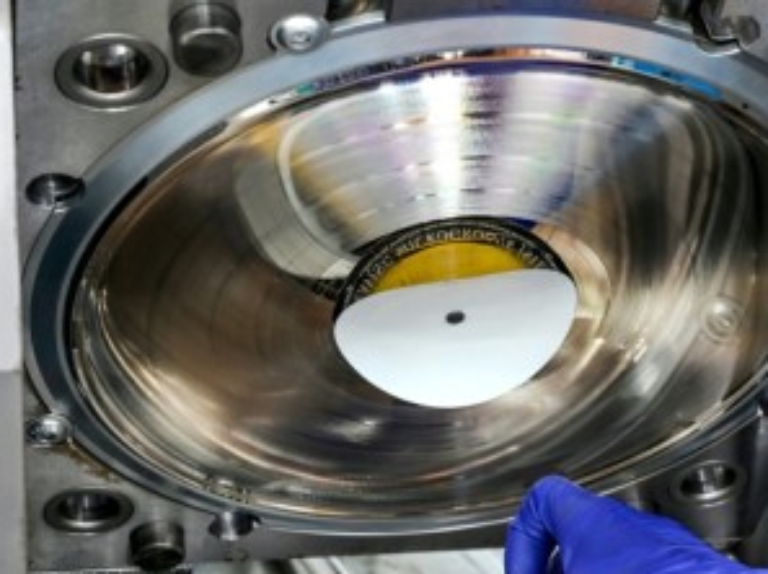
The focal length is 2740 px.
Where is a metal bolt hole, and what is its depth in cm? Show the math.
Position in the image: (112, 68)
Opposite edges: (73, 71), (151, 68)
Size in pixels = sqrt((151 - 73)^2 + (71 - 68)^2) = 78 px
True size ≈ 3.2 cm
Distance = focal length * true size / size in pixels = 2740 * 3.2 / 78 = 112.4 cm
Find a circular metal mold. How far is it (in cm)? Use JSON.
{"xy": [399, 156], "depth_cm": 123.4}
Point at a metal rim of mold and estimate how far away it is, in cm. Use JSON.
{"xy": [391, 71], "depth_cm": 115.4}
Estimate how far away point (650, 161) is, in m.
1.281
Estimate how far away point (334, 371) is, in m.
1.337
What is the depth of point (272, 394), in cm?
134.9
